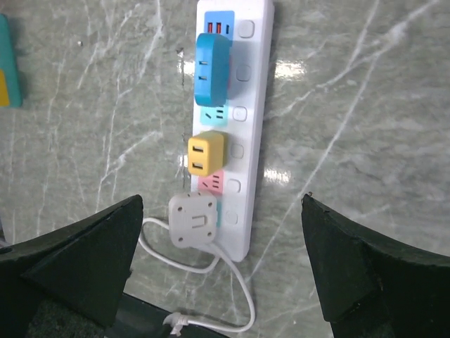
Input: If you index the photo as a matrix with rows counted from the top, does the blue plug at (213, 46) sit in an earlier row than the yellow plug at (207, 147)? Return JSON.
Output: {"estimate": "yes"}
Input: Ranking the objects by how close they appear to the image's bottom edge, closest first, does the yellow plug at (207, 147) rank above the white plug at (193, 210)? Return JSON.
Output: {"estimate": "no"}
